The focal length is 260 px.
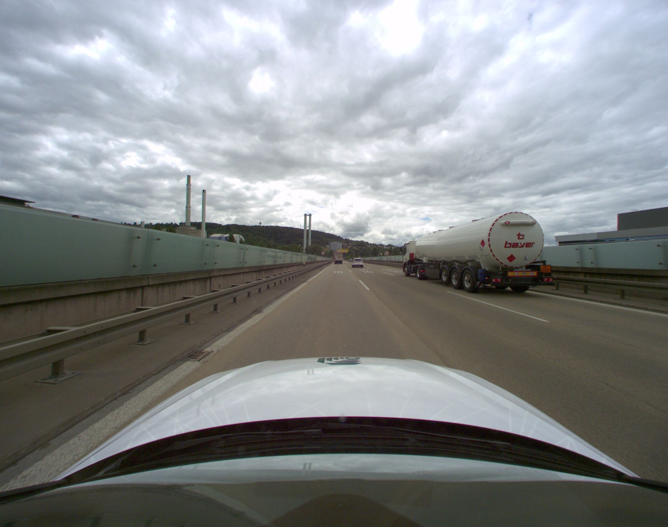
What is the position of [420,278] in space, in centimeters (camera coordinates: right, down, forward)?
(620, 108, 1862)

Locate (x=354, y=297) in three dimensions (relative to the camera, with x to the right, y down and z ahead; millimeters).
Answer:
(837, 1341, 10690)

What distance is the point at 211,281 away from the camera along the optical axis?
29.1 ft

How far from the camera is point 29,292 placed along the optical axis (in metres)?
3.53

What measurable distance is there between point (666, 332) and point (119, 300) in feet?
35.5

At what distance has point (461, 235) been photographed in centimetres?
1267

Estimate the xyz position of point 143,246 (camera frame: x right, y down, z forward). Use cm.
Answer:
(-413, -37, 571)

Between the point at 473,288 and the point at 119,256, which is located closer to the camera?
the point at 119,256

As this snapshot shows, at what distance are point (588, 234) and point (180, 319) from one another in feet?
287

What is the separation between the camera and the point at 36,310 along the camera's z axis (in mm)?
3737

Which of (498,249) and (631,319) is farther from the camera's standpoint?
(498,249)

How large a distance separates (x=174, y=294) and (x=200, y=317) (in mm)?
1095

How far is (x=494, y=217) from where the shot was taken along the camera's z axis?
10526 millimetres

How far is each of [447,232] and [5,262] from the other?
620 inches

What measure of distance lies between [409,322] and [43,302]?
6495mm

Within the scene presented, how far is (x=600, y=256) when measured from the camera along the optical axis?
426 inches

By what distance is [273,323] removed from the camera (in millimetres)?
6300

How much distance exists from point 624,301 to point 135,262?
1375 cm

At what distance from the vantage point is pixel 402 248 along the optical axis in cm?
2307

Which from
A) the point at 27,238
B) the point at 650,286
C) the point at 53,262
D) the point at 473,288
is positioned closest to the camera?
the point at 27,238

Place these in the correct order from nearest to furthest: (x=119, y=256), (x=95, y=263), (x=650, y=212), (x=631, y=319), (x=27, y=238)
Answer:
(x=27, y=238), (x=95, y=263), (x=119, y=256), (x=631, y=319), (x=650, y=212)

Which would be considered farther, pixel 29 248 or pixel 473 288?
pixel 473 288

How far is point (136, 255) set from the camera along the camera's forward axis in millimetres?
5565
